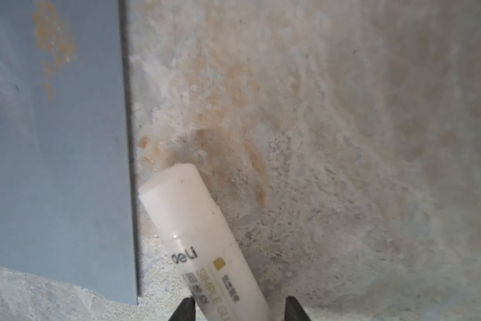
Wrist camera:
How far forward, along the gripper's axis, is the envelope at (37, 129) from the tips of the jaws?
Approximately 3.9 centimeters

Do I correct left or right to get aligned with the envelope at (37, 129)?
Left

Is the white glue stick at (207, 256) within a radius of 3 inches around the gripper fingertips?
Yes

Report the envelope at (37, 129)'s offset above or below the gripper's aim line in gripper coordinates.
6.5 centimeters up

